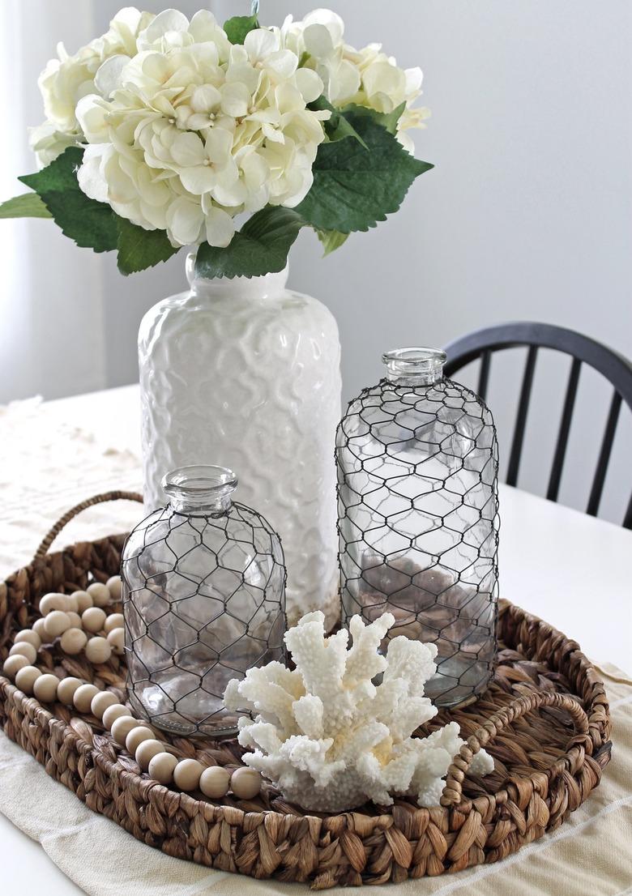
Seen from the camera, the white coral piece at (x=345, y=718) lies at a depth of 0.981 metres.
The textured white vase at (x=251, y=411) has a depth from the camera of 1.117 metres.
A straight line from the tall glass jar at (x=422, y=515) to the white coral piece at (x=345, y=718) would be 0.216 metres long.
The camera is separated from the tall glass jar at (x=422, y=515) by 1.149 metres.
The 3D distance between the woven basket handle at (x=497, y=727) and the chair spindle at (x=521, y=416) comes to 0.794 metres.
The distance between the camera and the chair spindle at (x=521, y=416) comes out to 1.752 metres.
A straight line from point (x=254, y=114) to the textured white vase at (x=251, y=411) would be 0.224 metres long.
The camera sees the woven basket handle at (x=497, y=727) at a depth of 0.997 metres.
